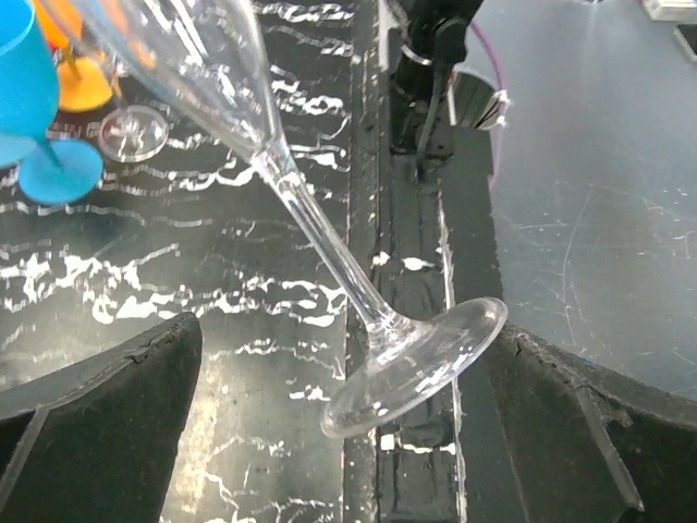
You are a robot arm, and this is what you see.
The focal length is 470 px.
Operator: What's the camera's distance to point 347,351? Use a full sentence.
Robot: Point 347,351 lies at roughly 0.405 m from the camera.
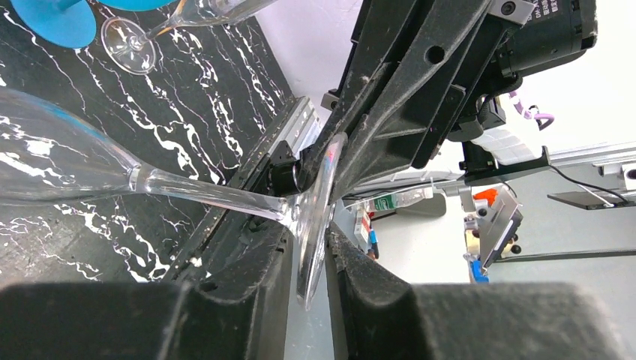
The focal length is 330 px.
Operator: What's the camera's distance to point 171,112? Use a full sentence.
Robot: Point 171,112 lies at roughly 0.433 m from the camera.
